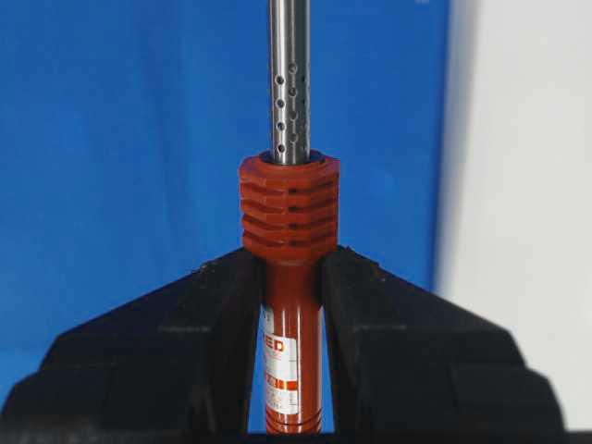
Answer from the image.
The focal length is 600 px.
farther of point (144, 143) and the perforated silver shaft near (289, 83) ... point (144, 143)
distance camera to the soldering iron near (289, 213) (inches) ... 5.5
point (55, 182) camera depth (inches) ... 10.0
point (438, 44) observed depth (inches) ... 9.8
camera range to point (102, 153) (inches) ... 9.9
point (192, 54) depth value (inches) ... 9.5
